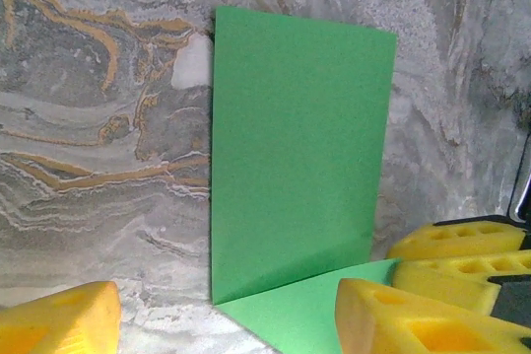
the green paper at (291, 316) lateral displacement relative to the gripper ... right by 0.028 meters
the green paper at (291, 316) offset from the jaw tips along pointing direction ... 0.051 meters
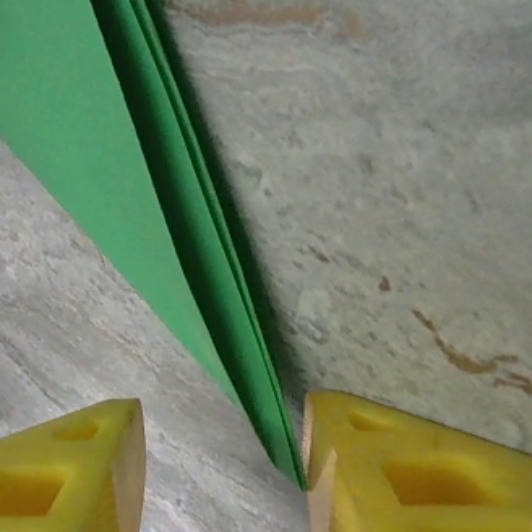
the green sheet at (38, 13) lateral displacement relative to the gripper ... left by 0.030 meters
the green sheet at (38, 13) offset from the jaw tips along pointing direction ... 0.037 meters
